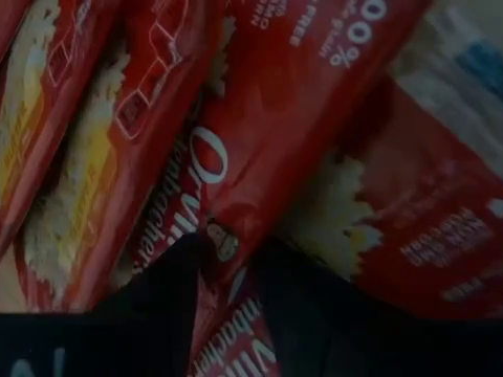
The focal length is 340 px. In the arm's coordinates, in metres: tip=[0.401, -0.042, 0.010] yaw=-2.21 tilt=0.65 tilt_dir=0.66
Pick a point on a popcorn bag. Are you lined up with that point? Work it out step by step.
Popcorn bag: at (412, 215)
Where the gripper would land if lowered vertically: (233, 251)
Gap right in the picture ≈ 0.049 m
Gap up in the picture ≈ 0.021 m
Picture right, in the arm's axes = (cos(yaw), sin(yaw)) = (cos(-2.21), sin(-2.21)) = (-0.597, -0.803)
Picture up, in the arm's axes = (-sin(yaw), cos(yaw)) = (0.803, -0.597)
Move = gap right * picture right + gap up * picture up = 0.049 * (-0.597, -0.803) + 0.021 * (0.803, -0.597) = (-0.012, -0.052) m
Goal = tip + move = (0.401, -0.042) + (-0.012, -0.052) = (0.389, -0.094) m
Length of the move = sqrt((-0.012)^2 + (-0.052)^2) = 0.053 m
Lined up (within 0.02 m)? 0.053 >= 0.02, so no
